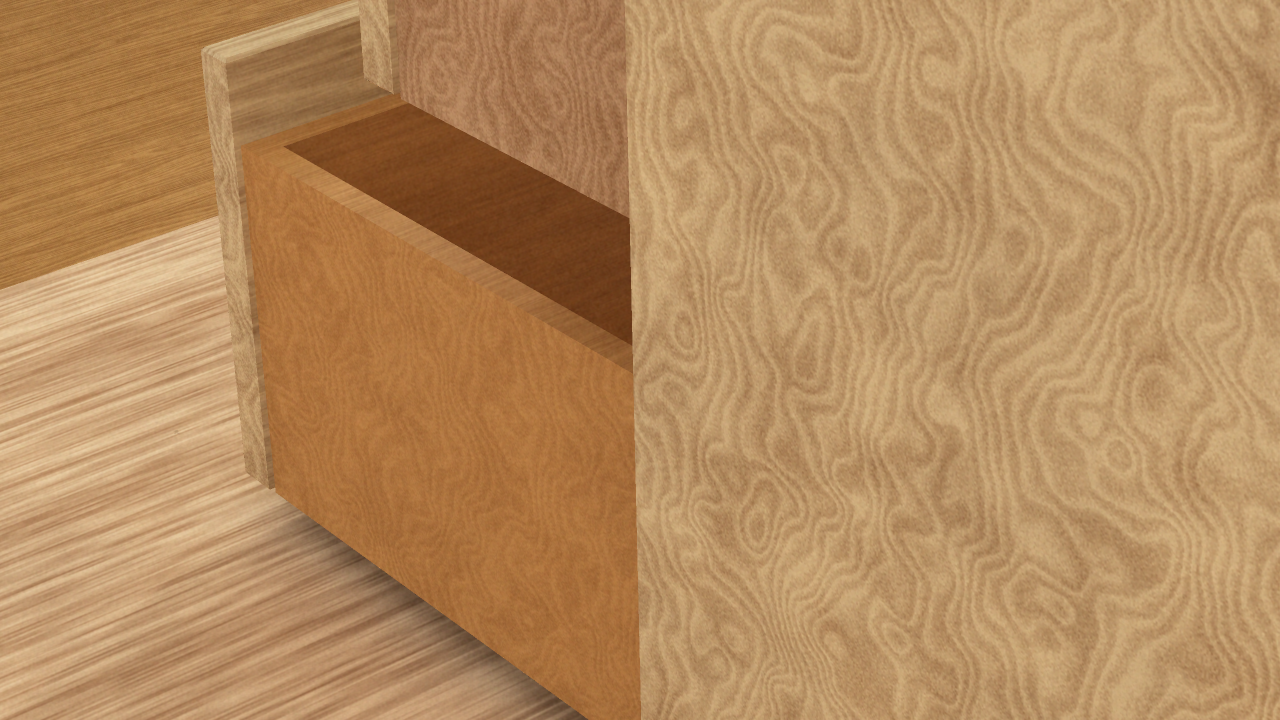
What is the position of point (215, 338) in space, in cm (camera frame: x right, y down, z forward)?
(-13.6, -0.7, 87.2)

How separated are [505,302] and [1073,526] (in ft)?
0.648

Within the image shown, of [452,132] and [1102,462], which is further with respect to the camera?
[452,132]

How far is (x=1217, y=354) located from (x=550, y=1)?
199 millimetres

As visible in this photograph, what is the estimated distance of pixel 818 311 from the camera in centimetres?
51.7

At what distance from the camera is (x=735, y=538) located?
0.564 metres

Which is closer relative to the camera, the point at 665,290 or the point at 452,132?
the point at 665,290

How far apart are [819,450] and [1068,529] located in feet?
0.213

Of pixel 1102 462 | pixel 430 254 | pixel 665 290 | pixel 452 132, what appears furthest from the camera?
pixel 452 132

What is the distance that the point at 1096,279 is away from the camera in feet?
1.495

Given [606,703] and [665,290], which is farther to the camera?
[606,703]

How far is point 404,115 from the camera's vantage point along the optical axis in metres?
0.738

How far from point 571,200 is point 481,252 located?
33 millimetres

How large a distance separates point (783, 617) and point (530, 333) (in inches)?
4.38

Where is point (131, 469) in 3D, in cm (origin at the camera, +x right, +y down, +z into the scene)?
(-15.0, 3.2, 80.5)

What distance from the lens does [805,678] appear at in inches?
22.11

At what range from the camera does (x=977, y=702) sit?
52.0 centimetres

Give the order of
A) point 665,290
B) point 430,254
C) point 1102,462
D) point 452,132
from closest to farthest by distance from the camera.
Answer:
point 1102,462, point 665,290, point 430,254, point 452,132

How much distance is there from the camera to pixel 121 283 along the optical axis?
0.906 metres

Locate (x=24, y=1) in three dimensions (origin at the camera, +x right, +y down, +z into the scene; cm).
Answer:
(-69.0, -40.2, 306.4)

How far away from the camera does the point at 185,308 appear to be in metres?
0.890

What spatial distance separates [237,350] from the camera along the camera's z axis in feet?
2.474

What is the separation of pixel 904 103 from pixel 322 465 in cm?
30.4
